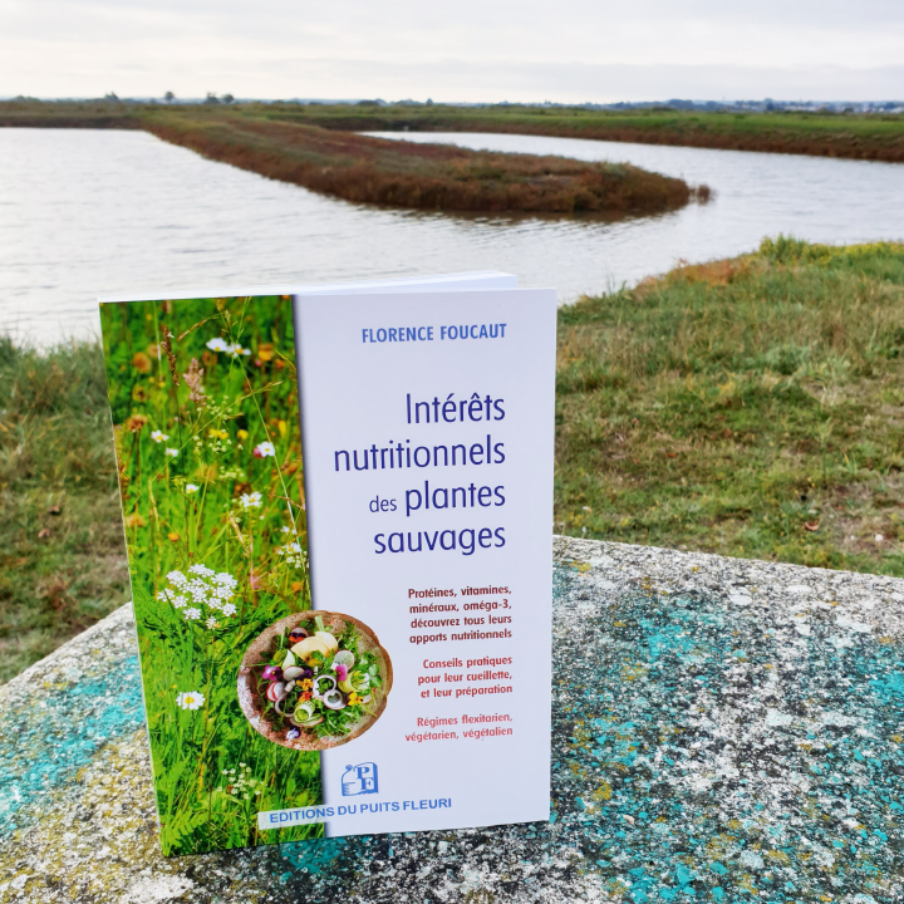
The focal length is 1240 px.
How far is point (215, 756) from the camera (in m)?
0.547
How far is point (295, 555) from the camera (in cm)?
53.0
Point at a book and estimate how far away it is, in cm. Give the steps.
Position in the image: (337, 553)
Endpoints: (332, 286), (347, 834)
Size in pixels = √((347 − 332)² + (834 − 286)²) = 548 px
Real size ≈ 23.5 cm
Depth = focal length × real size ÷ size in pixels = 1240 × 23.5 ÷ 548 = 53.2 cm
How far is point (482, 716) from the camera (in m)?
0.558
